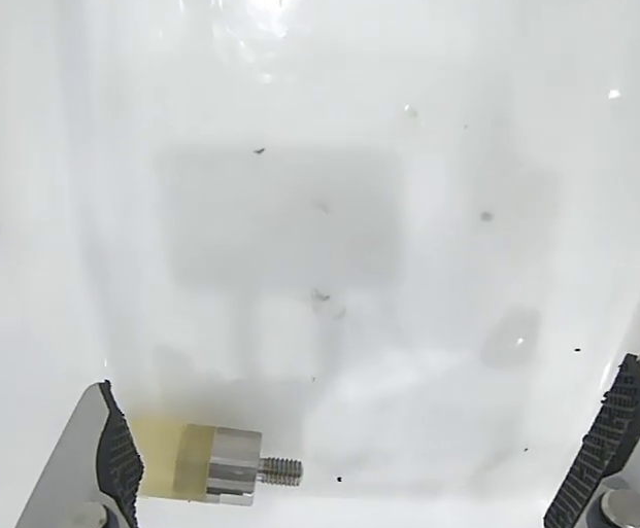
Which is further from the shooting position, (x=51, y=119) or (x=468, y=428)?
(x=468, y=428)

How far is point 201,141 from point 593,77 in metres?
0.11

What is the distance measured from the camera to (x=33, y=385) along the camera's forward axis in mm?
165

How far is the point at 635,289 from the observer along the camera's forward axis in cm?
15.1

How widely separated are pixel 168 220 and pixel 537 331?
4.60 inches

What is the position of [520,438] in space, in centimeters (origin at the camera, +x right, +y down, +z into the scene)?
(7.0, 6.3, 16.7)

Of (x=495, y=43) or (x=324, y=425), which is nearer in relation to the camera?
(x=495, y=43)

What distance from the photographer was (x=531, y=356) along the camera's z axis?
0.518 feet

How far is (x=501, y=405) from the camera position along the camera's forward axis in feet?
0.54

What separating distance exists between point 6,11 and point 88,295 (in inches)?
2.89

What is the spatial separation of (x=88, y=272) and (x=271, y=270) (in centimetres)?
5.2

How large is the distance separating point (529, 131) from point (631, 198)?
0.125 ft

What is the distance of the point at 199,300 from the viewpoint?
0.15m

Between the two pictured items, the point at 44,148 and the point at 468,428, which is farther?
the point at 468,428

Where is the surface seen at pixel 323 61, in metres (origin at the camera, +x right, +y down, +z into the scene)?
(-0.001, -0.050, 0.137)

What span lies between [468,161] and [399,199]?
2.2 cm

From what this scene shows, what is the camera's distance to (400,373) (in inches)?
6.31

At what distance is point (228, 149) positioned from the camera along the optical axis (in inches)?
5.63

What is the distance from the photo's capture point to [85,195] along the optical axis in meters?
0.15

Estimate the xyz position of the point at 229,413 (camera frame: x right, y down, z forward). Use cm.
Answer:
(-3.3, 5.1, 16.5)

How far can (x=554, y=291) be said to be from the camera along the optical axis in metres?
0.15
